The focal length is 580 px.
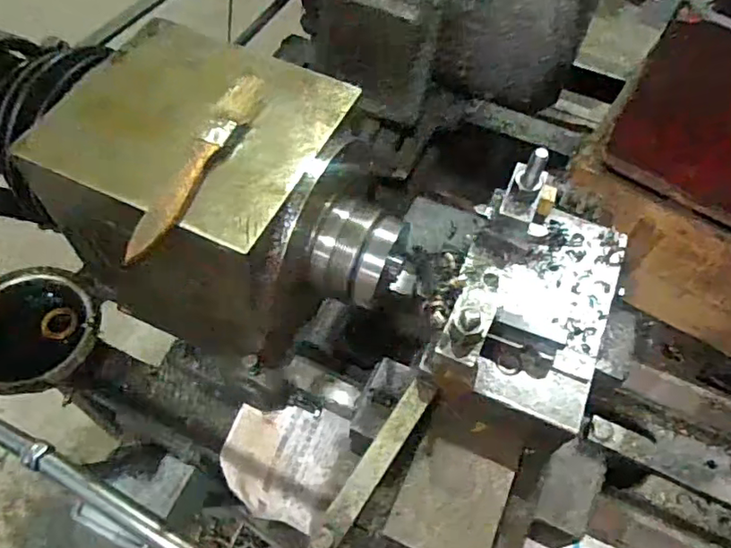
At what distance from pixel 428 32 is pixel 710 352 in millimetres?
449

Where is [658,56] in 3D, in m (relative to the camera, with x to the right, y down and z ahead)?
(0.231, -0.171, 0.455)

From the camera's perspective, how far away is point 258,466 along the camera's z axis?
0.550 meters

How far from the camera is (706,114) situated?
1.489 ft

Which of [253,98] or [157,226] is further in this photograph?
[253,98]

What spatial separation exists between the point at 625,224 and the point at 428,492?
0.333 m

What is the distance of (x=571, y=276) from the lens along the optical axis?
0.443m

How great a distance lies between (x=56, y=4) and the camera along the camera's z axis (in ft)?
2.527

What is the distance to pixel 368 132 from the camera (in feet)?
2.094

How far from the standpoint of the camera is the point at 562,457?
0.423m

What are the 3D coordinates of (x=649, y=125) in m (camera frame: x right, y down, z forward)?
(0.241, -0.126, 0.489)

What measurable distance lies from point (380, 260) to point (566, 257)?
0.159 metres

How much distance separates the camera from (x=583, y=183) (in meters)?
0.559

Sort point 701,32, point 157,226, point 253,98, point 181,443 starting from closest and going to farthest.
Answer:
point 157,226 → point 253,98 → point 701,32 → point 181,443

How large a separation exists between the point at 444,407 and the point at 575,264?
151 millimetres

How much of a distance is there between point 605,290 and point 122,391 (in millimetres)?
486

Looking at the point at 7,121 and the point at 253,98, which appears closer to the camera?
the point at 253,98

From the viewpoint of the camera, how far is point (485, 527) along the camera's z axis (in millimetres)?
382

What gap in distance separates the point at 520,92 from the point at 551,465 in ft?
1.234

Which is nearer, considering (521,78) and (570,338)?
(570,338)

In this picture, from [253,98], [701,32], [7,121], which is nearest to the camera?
[253,98]

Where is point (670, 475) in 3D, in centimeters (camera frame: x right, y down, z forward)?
(21.9, 14.4, 41.4)

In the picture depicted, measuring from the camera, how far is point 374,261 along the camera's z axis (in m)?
0.389
